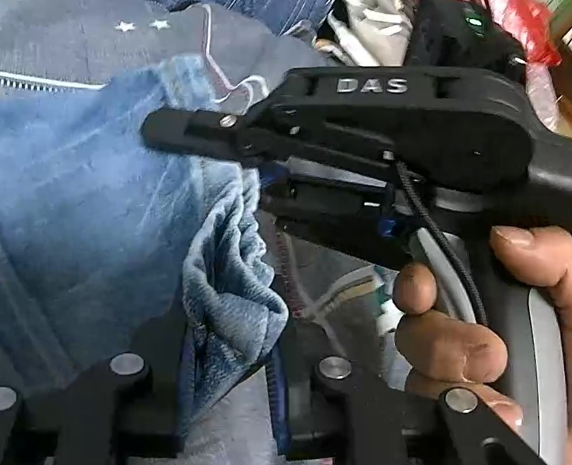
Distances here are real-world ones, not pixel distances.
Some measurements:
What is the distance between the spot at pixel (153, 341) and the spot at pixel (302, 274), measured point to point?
197mm
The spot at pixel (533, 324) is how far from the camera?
125mm
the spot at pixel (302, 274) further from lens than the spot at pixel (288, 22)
no
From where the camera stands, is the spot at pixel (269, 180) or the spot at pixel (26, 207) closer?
the spot at pixel (26, 207)
